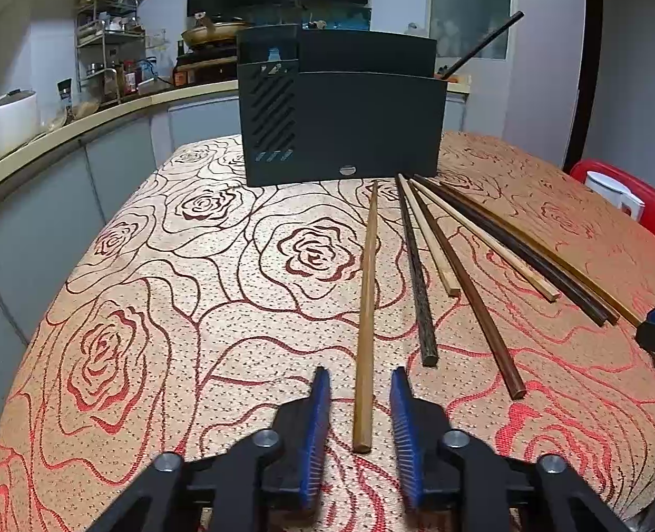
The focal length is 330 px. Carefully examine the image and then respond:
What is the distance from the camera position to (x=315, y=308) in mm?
168

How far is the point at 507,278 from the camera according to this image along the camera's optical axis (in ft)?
0.61

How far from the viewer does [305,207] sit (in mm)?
273

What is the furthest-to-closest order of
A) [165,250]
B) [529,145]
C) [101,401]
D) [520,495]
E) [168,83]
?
[168,83], [529,145], [165,250], [101,401], [520,495]

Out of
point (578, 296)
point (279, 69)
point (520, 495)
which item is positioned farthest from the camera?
point (279, 69)

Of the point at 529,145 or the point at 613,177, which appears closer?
the point at 613,177

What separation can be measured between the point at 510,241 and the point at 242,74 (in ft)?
0.89

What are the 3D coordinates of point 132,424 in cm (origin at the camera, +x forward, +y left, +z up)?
(10.9, 8.6, -6.5)

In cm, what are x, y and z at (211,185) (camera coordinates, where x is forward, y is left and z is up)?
(33.7, 12.9, 9.1)

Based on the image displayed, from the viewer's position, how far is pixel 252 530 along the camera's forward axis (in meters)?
0.05

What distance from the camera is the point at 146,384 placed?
127 mm

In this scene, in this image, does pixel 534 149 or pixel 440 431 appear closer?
pixel 440 431

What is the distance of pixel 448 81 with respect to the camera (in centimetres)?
104.8

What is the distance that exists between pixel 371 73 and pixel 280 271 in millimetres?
213

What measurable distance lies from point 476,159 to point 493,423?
0.43 metres

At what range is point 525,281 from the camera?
18.6cm

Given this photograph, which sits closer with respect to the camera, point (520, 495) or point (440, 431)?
point (520, 495)

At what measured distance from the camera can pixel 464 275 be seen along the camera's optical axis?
187mm

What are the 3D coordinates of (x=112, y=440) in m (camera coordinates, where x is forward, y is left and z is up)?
(0.101, 0.095, -0.070)

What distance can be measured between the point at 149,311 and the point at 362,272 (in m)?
0.13

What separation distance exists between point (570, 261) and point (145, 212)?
0.39 metres

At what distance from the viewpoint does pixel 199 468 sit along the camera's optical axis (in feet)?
0.23

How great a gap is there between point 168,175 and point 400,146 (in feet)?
0.97
